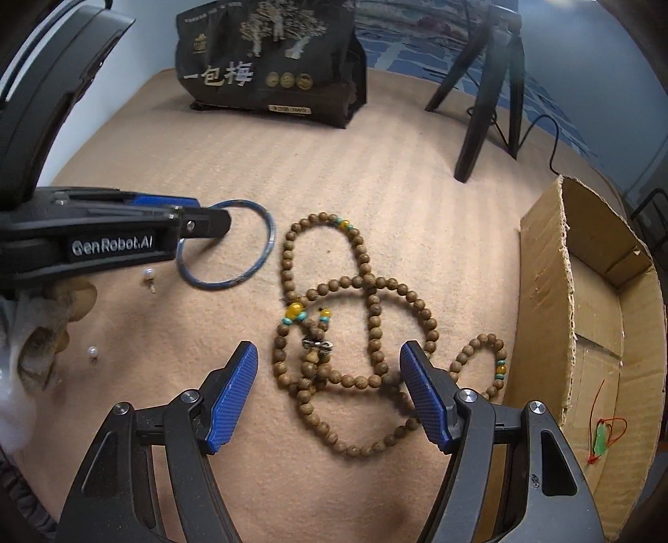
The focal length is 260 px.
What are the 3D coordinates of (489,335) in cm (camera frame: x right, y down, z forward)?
(9.3, 3.4, 12.6)

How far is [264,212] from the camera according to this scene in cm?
16.7

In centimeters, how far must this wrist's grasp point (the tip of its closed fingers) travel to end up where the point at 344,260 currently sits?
5.3

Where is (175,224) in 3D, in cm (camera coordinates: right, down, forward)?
(-5.4, -1.9, 7.8)

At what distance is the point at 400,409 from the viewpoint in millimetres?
114

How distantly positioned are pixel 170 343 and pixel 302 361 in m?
0.081

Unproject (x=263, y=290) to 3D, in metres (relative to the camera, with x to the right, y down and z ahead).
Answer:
(-0.037, 0.007, 0.144)

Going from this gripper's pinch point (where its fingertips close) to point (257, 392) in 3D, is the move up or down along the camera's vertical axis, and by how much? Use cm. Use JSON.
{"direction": "down", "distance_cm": 2.2}

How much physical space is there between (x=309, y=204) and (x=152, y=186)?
15.7cm

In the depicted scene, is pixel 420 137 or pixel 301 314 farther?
pixel 420 137

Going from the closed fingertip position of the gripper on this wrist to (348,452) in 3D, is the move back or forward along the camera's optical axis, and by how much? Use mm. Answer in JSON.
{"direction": "back", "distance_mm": 27}

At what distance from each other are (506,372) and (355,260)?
117 mm

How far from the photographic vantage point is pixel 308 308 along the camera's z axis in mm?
138

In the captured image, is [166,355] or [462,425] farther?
[166,355]

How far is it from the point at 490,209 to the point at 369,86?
23.3 cm

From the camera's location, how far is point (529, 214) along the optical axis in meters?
0.146

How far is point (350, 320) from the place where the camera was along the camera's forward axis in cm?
13.6

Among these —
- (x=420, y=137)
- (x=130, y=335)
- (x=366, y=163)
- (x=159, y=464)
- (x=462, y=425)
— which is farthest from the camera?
(x=420, y=137)

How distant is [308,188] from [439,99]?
215 mm

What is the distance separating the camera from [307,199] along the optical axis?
0.174 m

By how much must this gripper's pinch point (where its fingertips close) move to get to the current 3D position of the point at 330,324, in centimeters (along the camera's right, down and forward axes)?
(0.0, -1.2, 0.6)

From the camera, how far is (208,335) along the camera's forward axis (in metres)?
0.131

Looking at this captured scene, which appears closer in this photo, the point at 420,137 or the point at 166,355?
the point at 166,355

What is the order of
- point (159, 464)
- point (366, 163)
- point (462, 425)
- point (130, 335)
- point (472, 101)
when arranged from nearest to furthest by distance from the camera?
point (462, 425) → point (159, 464) → point (130, 335) → point (366, 163) → point (472, 101)

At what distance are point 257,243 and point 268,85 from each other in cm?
17.4

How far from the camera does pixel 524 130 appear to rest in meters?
0.256

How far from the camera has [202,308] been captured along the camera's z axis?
0.138 m
